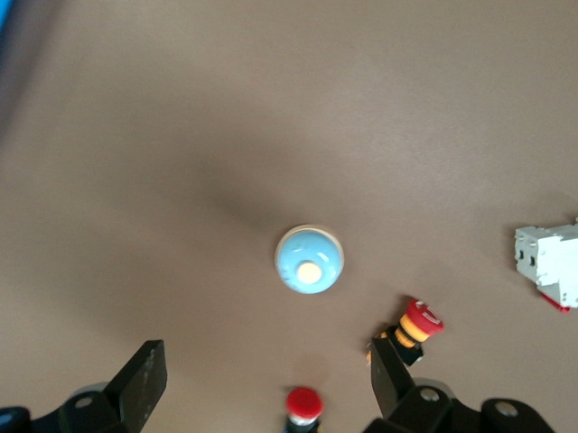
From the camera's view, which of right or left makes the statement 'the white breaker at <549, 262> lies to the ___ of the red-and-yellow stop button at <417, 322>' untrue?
left

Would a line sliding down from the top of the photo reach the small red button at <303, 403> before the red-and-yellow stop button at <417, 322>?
no

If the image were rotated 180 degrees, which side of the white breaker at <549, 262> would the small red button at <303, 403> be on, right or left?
right

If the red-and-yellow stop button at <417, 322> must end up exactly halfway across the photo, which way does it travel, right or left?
left

